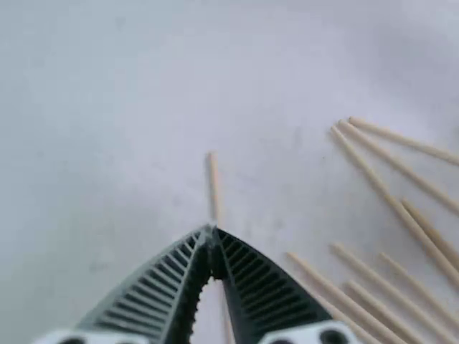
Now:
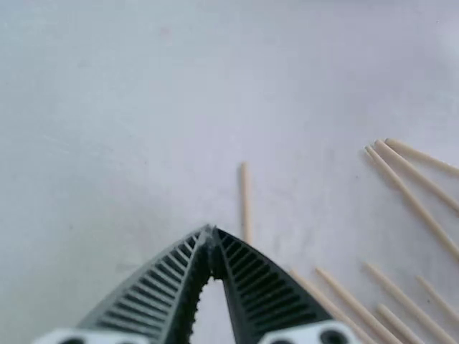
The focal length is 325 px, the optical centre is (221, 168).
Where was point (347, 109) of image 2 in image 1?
[311, 89]
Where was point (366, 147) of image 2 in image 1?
[330, 127]
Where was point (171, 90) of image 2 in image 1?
[131, 81]
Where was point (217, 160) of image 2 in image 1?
[184, 151]
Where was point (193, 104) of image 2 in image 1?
[155, 94]
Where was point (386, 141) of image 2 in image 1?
[349, 120]
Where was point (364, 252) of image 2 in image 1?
[332, 232]
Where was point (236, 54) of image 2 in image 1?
[196, 38]
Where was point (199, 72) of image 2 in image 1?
[159, 60]
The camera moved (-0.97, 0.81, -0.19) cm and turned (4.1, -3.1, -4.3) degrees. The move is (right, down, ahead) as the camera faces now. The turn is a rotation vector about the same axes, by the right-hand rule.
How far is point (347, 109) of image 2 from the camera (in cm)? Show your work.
Same point in image 1: (311, 89)
Lens distortion: small
Without the rotation = (311, 89) rotated by (-4.1, 3.1, 4.3) degrees = (334, 120)
Disparity in x = 334 - 347 = -13 px
Pixels from centre = 334 - 221 = 113 px
Depth = (focal length * move right - pixels from centre * move ahead) / disparity = (325 * (-0.97) - 113 * (-0.19)) / (-13) = (-315.25 - (-21.47)) / (-13) = -293.78 / (-13) = 22.6 cm
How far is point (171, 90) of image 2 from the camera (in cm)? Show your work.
Same point in image 1: (131, 81)
Lens distortion: small
Without the rotation = (131, 81) rotated by (-4.1, 3.1, 4.3) degrees = (157, 101)
Disparity in x = 157 - 171 = -14 px
Pixels from centre = 157 - 221 = -64 px
Depth = (focal length * move right - pixels from centre * move ahead) / disparity = (325 * (-0.97) - (-64) * (-0.19)) / (-14) = (-315.25 - 12.16) / (-14) = -327.41 / (-14) = 23.4 cm
